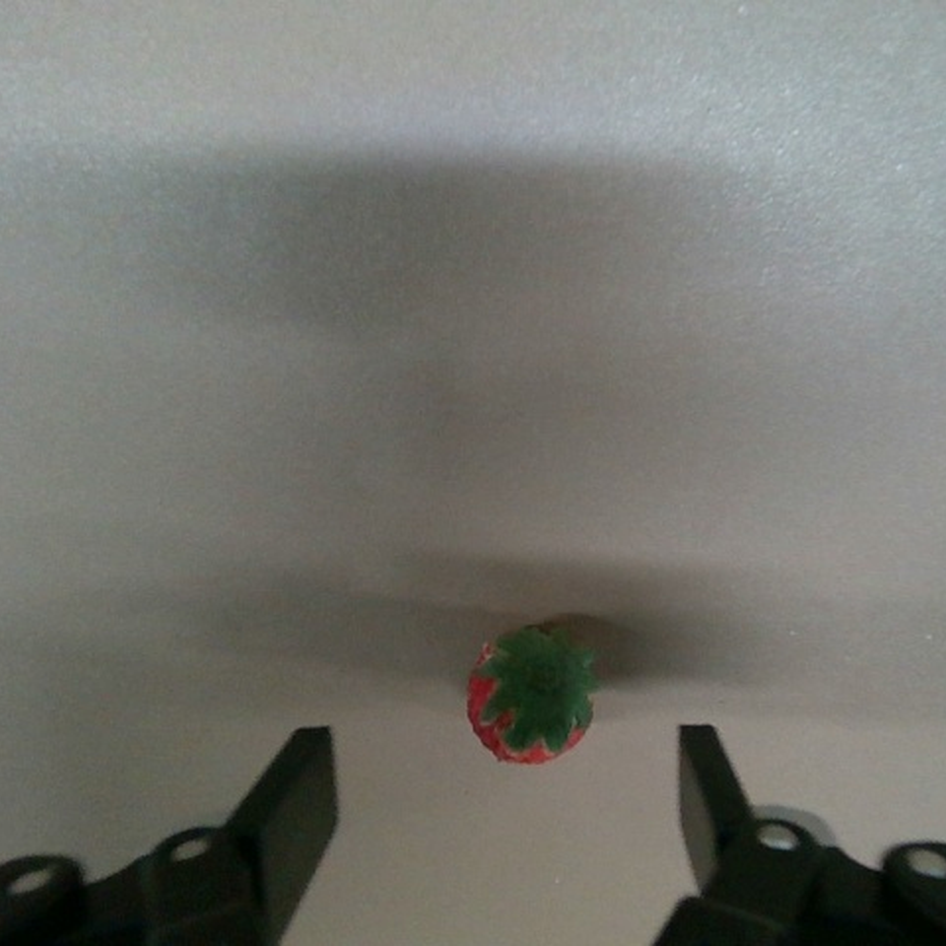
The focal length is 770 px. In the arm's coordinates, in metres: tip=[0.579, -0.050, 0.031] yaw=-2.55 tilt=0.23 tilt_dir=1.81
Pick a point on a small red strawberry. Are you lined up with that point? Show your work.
Small red strawberry: at (533, 680)
Going straight down, the gripper lands at: (512, 723)
Error right in the picture ≈ 0.004 m
Error up in the picture ≈ 0.007 m
Picture right, in the arm's axes = (cos(yaw), sin(yaw)) = (cos(-2.55), sin(-2.55)) = (-0.830, -0.558)
Picture up, in the arm's axes = (-sin(yaw), cos(yaw)) = (0.558, -0.830)
Move = error right · picture right + error up · picture up = 0.004 · (-0.830, -0.558) + 0.007 · (0.558, -0.830) = (0.001, -0.008) m
Target = tip + move = (0.579, -0.050) + (0.001, -0.008) = (0.580, -0.058) m
Length of the move = √(0.001² + (-0.008)²) = 0.008 m
Lined up (within 0.02 m)? 0.008 < 0.02, so yes
